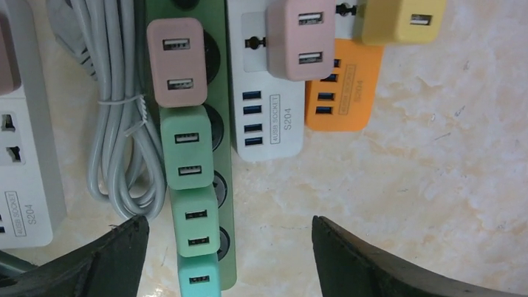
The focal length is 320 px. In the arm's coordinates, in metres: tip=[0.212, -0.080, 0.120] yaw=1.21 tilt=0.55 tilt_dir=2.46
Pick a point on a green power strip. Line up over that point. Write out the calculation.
Green power strip: pixel (208, 14)
Going straight down, the gripper lands at: (217, 191)
Error right in the image ≈ 0.002 m
Error up in the image ≈ 0.095 m
Image right, in the arm's axes = (cos(yaw), sin(yaw)) = (cos(1.21), sin(1.21)) = (0.353, 0.936)
Image up, in the arm's axes = (-sin(yaw), cos(yaw)) = (-0.936, 0.353)
Move = error right × image right + error up × image up = 0.002 × (0.353, 0.936) + 0.095 × (-0.936, 0.353) = (-0.088, 0.035) m
Target = tip + move = (0.212, -0.080) + (-0.088, 0.035) = (0.124, -0.045) m
Length of the move = √((-0.088)² + 0.035²) = 0.095 m
Lined up before moving (within 0.02 m)? 0.095 ≥ 0.02, so no
